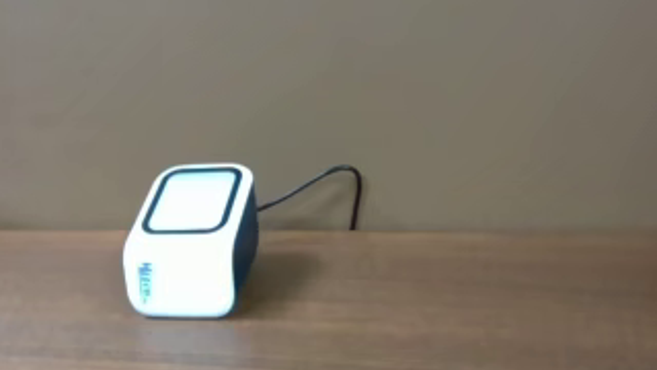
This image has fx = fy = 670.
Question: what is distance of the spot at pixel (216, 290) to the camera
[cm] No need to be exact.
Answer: Roughly 50 centimeters.

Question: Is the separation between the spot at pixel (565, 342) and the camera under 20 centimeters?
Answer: no

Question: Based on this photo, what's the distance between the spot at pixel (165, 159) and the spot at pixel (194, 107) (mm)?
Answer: Roughly 64 millimeters in a straight line.

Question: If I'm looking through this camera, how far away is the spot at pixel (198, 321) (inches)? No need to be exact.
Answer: It's roughly 20 inches from the lens.

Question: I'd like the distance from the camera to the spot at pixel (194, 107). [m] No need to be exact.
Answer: 0.64 meters or so.

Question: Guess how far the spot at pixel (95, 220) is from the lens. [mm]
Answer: Maybe 708 millimeters.

